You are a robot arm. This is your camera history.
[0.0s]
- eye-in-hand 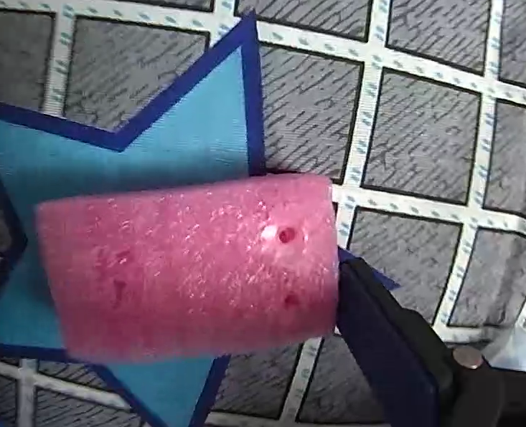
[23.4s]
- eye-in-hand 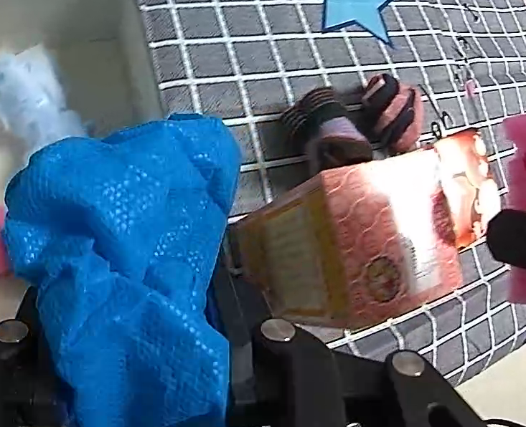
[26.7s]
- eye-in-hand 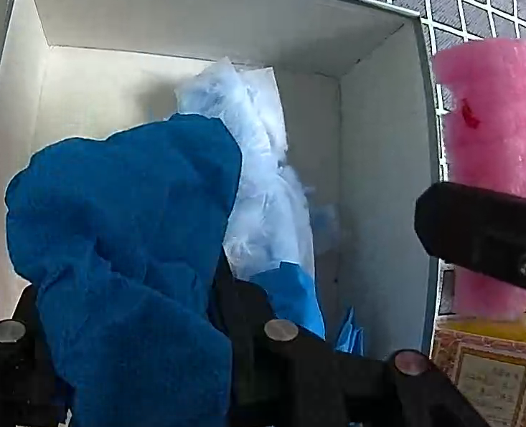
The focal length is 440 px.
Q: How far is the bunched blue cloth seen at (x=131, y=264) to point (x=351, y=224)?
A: roughly 0.217 m
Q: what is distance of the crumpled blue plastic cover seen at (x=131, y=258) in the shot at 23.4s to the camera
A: roughly 0.074 m
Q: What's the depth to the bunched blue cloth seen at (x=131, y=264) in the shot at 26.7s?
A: roughly 0.073 m
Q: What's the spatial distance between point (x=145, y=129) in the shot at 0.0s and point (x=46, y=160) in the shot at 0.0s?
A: roughly 0.030 m
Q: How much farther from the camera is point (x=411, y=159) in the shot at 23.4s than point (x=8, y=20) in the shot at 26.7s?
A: 0.079 m
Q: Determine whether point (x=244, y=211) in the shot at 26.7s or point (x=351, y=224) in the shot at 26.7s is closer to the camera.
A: point (x=244, y=211) in the shot at 26.7s
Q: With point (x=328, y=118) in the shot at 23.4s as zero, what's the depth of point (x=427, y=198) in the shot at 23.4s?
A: roughly -0.108 m
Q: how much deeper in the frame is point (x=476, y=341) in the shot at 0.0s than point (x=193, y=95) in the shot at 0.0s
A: roughly 0.030 m
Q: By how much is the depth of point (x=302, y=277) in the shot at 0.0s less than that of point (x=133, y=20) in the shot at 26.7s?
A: 0.103 m
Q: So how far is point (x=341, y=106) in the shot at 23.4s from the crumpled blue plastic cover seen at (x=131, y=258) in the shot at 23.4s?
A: roughly 0.296 m
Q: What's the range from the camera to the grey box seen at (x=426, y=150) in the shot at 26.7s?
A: roughly 0.206 m
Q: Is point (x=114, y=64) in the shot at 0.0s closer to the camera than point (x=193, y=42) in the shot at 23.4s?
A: yes
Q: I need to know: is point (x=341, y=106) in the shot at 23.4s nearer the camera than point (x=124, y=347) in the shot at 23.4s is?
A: no
